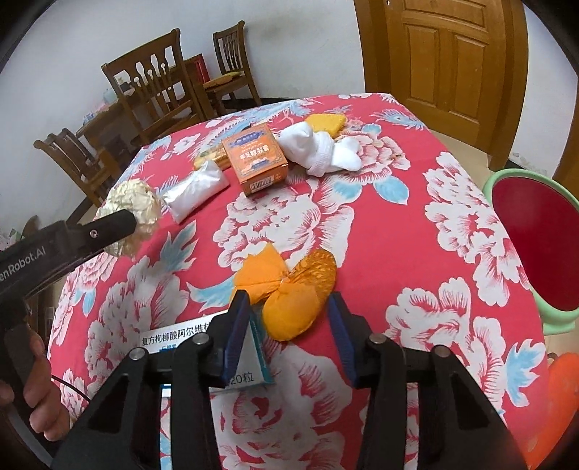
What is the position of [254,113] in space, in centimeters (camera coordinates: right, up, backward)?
(-6.3, 24.0, -37.2)

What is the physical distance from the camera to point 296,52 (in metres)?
1.169

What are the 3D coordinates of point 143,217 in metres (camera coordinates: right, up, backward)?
(-0.104, 0.016, -0.137)

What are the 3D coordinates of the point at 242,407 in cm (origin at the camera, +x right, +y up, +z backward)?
(-2.8, -10.3, -10.6)

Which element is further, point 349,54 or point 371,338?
point 349,54

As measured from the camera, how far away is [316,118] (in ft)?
0.886

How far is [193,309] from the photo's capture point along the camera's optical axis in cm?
15.4

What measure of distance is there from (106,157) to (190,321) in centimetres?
127.3

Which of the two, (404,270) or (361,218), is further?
(361,218)

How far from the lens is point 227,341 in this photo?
0.251ft

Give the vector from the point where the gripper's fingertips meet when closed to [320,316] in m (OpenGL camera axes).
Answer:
(0.020, -0.012, -0.005)

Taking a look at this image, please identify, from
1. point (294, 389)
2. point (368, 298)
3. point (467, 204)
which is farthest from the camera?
point (467, 204)

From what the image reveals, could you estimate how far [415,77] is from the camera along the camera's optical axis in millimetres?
969

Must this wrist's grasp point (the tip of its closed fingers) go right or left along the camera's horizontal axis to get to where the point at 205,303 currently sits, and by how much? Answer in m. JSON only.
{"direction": "left", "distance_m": 0.063}

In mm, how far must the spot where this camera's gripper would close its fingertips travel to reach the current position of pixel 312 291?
17

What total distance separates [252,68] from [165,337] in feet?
6.817

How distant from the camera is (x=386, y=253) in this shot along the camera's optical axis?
149mm

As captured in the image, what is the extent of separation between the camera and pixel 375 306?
12.9 cm

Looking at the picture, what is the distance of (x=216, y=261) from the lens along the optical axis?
177 mm

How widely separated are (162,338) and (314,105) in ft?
1.313

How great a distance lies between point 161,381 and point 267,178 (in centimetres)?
17.0

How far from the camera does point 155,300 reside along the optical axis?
16.6 cm

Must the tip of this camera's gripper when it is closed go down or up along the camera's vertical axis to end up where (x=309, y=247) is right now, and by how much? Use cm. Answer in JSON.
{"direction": "up", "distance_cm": 3.1}

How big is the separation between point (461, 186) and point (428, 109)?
1.439 metres

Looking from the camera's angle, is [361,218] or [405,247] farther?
[361,218]

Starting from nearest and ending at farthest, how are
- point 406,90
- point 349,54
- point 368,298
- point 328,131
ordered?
point 368,298
point 328,131
point 349,54
point 406,90

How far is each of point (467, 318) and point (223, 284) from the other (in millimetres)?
178
